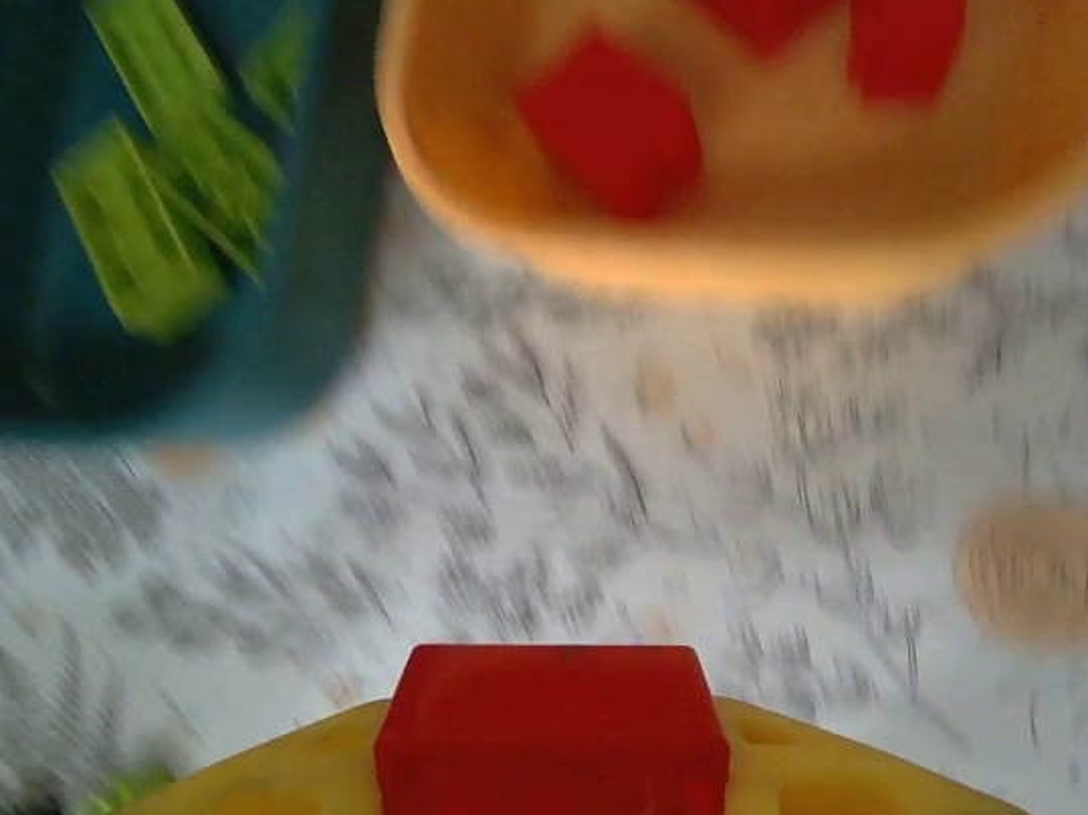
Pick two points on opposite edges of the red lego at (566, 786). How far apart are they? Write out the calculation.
Physical span ~ 2.9 cm
Edges: (380, 786), (725, 786)
Span in the image = 725 - 380 = 345 px
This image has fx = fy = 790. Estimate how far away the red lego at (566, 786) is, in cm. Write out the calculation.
Distance = focal length * physical span / span in the image = 790 * 2.9 / 345 = 6.6 cm
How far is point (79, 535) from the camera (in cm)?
27.7
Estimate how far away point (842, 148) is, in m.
0.217
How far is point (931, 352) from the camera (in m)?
0.206
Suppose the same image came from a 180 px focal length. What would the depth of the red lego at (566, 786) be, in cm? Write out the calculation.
Distance = focal length * physical span / span in the image = 180 * 2.9 / 345 = 1.5 cm
